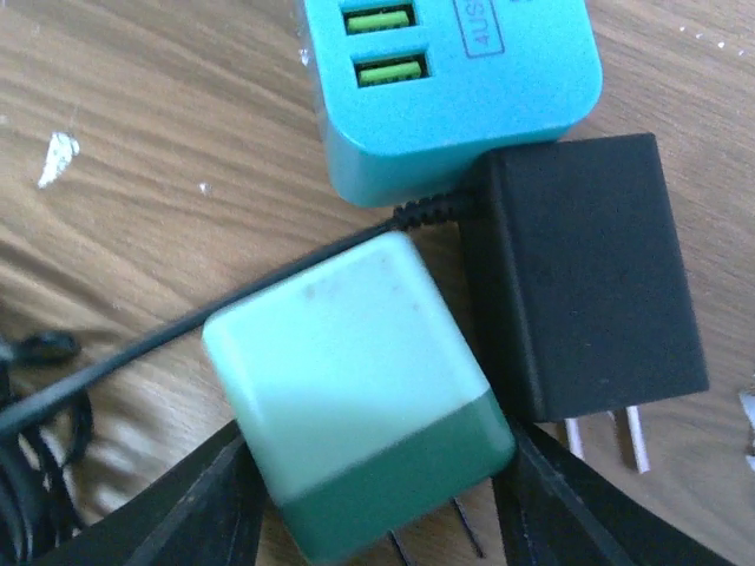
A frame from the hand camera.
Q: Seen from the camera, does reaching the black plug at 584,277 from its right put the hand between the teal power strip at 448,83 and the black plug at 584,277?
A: no
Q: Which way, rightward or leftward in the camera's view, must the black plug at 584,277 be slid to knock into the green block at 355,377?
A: leftward
